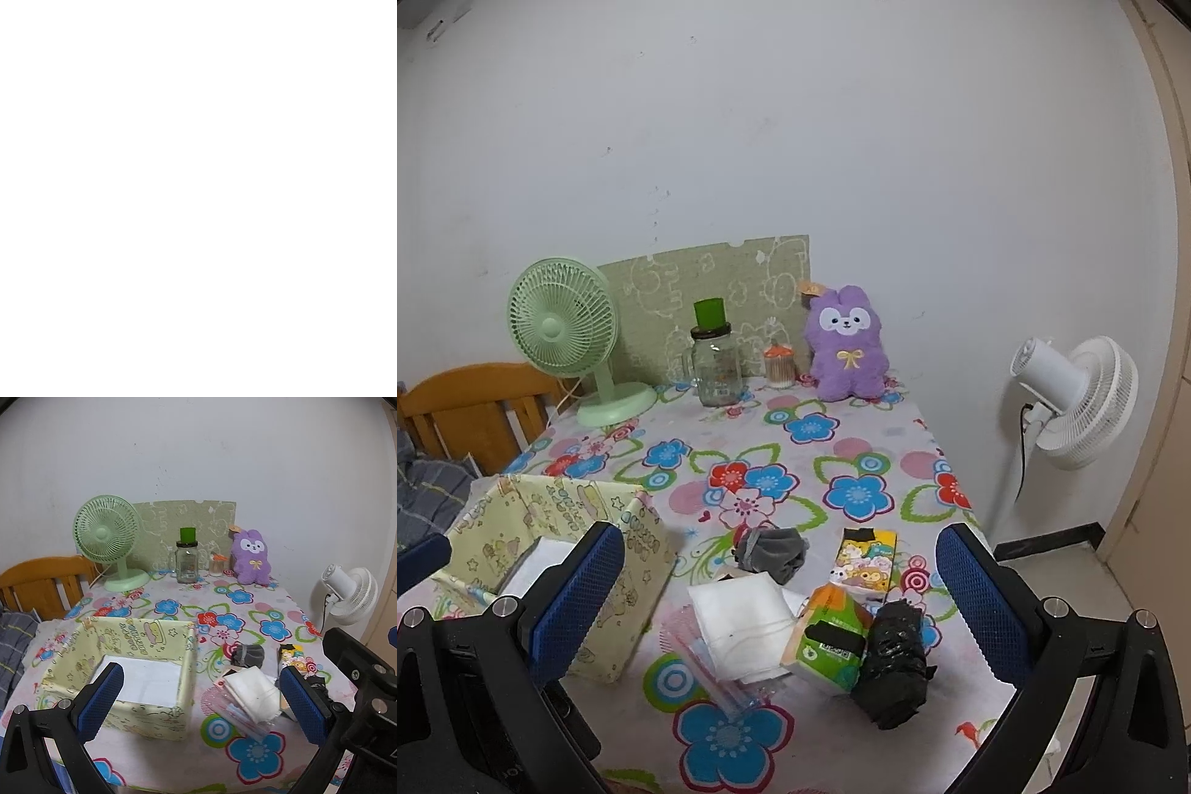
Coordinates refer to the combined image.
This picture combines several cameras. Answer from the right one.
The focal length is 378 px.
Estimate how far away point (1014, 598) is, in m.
0.07
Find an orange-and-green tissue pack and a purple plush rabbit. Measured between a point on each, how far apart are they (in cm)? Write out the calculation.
Orange-and-green tissue pack: at (832, 635), depth ≈ 23.0 cm
Purple plush rabbit: at (847, 346), depth ≈ 62.7 cm
Offset across the image ≈ 28.6 cm
Depth offset = 62.7 - 23.0 = 39.7 cm
Total distance = √(offset across the image² + depth offset²) = √(28.6² + 39.7²) = 48.9 cm
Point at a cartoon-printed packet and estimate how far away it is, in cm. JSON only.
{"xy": [868, 565], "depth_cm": 29.8}
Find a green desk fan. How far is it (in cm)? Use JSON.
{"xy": [566, 330], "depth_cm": 52.6}
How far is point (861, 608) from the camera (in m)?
0.26
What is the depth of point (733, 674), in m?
0.21
